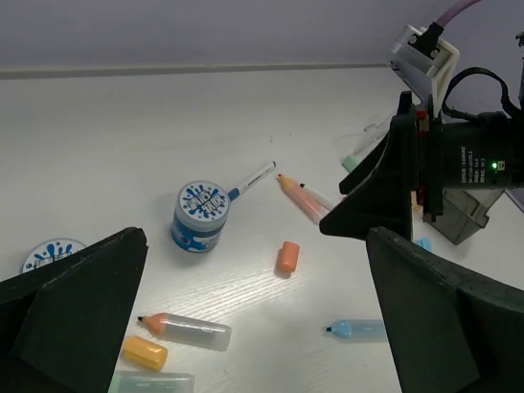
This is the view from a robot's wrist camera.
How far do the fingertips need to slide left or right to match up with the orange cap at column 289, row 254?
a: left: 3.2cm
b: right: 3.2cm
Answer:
b
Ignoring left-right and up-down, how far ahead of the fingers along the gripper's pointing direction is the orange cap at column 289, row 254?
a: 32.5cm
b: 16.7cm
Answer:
b
